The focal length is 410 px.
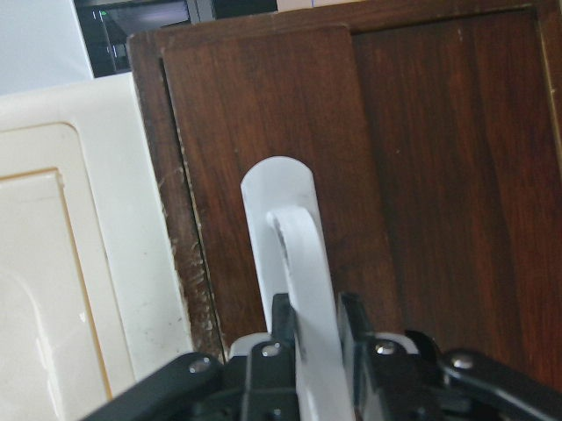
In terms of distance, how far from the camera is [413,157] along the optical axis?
0.19 meters

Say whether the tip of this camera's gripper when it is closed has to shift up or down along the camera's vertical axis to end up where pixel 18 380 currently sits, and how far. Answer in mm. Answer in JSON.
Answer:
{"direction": "down", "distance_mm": 35}

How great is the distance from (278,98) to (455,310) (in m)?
0.13

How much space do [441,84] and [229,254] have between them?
12.6cm

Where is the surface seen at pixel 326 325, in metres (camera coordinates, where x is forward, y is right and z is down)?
(0.141, 0.013, 0.040)

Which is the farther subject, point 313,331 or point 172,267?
point 172,267

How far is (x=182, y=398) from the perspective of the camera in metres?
0.09

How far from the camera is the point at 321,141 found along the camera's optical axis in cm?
18.6

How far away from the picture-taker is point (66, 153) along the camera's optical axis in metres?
0.18

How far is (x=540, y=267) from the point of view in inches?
7.96

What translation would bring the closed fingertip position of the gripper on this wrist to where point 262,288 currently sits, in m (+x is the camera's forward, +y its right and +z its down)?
(0.007, -0.022, -0.006)

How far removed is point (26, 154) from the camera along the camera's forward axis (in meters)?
0.17

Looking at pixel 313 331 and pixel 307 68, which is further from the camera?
pixel 307 68

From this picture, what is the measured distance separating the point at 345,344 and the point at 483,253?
0.10 metres

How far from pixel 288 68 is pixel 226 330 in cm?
11.9

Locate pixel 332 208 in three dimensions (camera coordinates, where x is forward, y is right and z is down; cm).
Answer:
(18.7, 2.0, 0.0)

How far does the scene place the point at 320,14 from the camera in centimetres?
18.4

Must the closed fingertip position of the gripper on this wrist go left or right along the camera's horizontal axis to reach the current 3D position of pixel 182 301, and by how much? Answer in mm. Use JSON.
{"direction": "left", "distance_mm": 58}

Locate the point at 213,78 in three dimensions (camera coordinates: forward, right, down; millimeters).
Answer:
(178, -32, -57)

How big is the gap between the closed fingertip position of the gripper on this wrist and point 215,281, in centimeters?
4.8

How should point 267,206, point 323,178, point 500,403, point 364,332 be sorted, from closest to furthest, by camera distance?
point 500,403 < point 364,332 < point 267,206 < point 323,178

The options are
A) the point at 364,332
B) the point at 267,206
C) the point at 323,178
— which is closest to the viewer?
the point at 364,332

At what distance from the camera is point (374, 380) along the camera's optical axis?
96mm

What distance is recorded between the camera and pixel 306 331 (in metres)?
0.14

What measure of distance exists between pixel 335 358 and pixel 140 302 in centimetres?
9.2

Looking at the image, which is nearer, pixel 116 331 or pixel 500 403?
pixel 500 403

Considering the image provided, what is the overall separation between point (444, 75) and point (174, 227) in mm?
143
